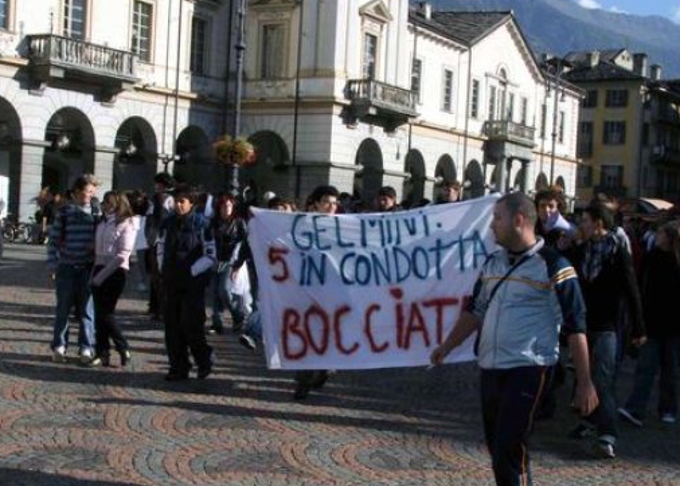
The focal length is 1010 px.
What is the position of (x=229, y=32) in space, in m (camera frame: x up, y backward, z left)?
(8.78, -42.49, 4.63)

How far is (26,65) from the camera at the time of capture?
111 ft

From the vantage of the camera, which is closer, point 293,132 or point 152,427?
point 152,427

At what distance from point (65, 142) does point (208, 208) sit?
2585 centimetres

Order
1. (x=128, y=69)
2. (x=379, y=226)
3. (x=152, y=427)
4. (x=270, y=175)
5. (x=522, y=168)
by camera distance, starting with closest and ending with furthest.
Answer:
(x=152, y=427) < (x=379, y=226) < (x=128, y=69) < (x=270, y=175) < (x=522, y=168)

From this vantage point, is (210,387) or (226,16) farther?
(226,16)

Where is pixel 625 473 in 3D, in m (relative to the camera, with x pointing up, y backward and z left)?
(-1.65, -7.17, -2.04)

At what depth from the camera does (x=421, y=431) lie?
8.18m

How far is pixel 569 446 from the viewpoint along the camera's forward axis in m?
7.92

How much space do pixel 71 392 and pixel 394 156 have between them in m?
38.1

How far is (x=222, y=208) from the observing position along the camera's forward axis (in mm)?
11727

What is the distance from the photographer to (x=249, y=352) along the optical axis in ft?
38.9

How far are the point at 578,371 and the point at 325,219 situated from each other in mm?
4143

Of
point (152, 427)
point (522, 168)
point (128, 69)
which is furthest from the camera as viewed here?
point (522, 168)

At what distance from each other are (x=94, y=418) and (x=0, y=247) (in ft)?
5.79

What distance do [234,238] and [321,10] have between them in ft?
99.2

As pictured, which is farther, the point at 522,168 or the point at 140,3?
the point at 522,168

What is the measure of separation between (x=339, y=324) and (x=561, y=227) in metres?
2.17

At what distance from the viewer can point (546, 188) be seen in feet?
31.3

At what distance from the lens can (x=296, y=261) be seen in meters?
9.13

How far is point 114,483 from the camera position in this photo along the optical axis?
6220mm

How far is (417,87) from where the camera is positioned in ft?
162

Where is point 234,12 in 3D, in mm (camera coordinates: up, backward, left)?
(9531, -42103, 4364)
